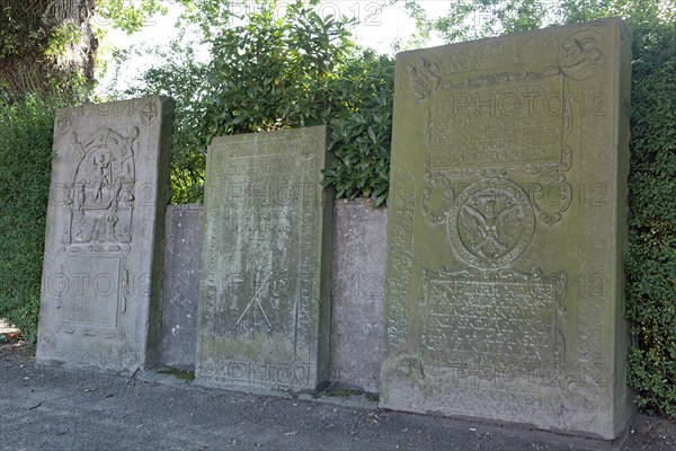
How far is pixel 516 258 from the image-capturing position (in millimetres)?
3498

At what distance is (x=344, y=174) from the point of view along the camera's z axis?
4.31 metres

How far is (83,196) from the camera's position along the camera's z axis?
5.33 meters

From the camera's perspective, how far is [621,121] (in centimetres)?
337

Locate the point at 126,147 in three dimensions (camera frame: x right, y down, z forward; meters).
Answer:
(-1.98, -0.74, 5.21)

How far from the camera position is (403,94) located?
158 inches

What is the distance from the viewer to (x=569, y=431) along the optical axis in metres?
3.27

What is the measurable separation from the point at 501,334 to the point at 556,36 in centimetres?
193

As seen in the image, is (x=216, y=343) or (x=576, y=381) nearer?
(x=576, y=381)

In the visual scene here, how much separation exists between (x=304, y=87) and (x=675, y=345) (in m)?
3.38

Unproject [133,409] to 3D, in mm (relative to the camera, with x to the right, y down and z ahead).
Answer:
(-1505, 1356, 4086)

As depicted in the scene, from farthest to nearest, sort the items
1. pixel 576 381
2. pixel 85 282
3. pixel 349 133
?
pixel 85 282 > pixel 349 133 > pixel 576 381

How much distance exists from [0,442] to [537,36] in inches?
167

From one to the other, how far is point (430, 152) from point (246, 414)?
2.26m

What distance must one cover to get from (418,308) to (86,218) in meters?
3.37

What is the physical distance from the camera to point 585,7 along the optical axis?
249 inches

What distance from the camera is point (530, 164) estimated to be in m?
3.52

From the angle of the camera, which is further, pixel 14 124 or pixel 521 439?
pixel 14 124

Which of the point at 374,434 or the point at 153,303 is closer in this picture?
the point at 374,434

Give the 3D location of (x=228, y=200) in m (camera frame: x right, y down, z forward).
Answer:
(-0.92, -0.21, 4.65)

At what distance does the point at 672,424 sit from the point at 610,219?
1337 mm

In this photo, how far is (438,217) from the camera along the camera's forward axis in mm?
3754

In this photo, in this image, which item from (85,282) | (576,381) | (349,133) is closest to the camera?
(576,381)
